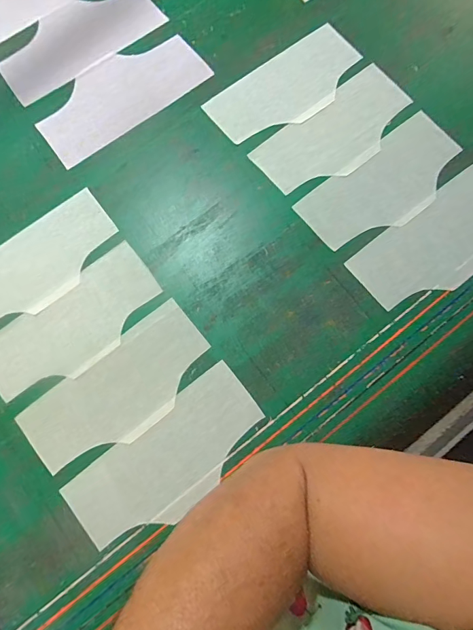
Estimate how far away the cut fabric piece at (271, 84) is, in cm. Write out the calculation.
Edges: (222, 132), (353, 47)
Real size ~ 26.9 cm
Size in the image = sqrt((353 - 222)**2 + (132 - 47)**2) = 156 px
Focal length ~ 390 px
Distance from the camera = focal length * real size / size in the image = 390 * 26.9 / 156 = 67.2 cm
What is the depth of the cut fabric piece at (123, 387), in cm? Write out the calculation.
Edges: (39, 457), (202, 335)
Real size ~ 29.4 cm
Size in the image = sqrt((202 - 39)**2 + (457 - 335)**2) = 204 px
Distance from the camera = focal length * real size / size in the image = 390 * 29.4 / 204 = 56.2 cm
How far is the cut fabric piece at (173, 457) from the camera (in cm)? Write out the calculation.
Edges: (86, 531), (252, 397)
Real size ~ 29.7 cm
Size in the image = sqrt((252 - 86)**2 + (531 - 397)**2) = 213 px
Distance from the camera = focal length * real size / size in the image = 390 * 29.7 / 213 = 54.4 cm
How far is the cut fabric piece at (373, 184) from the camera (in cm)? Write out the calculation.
Edges: (318, 237), (451, 138)
Real size ~ 26.4 cm
Size in the image = sqrt((451 - 318)**2 + (237 - 138)**2) = 166 px
Distance from the camera = focal length * real size / size in the image = 390 * 26.4 / 166 = 62.0 cm
